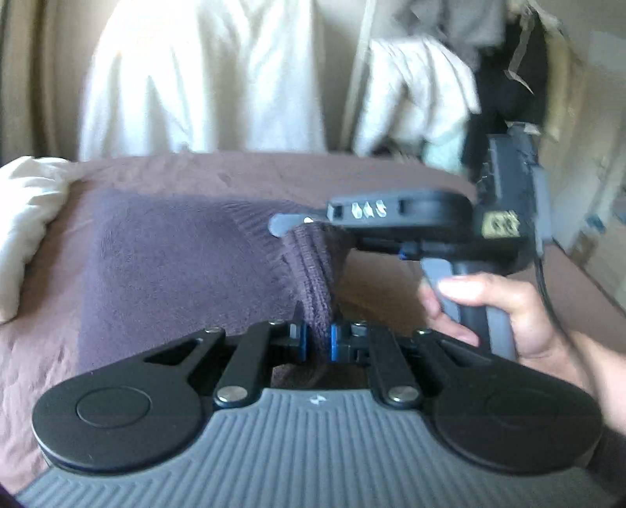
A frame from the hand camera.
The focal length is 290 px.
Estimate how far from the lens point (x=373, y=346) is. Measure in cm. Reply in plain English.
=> Roughly 8.8cm from the viewpoint.
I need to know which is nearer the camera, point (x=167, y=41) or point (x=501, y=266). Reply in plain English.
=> Should be point (x=501, y=266).
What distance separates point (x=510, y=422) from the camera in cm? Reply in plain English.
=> About 4.7cm from the camera.
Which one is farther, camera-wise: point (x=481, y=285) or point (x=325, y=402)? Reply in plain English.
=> Point (x=481, y=285) is the more distant one.
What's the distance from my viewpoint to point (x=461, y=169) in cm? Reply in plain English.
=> Its depth is about 116.0cm.
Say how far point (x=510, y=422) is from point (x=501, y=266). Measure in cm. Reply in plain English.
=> Close to 17.2cm.
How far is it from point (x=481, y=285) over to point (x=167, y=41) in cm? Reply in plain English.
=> My estimate is 98.1cm.
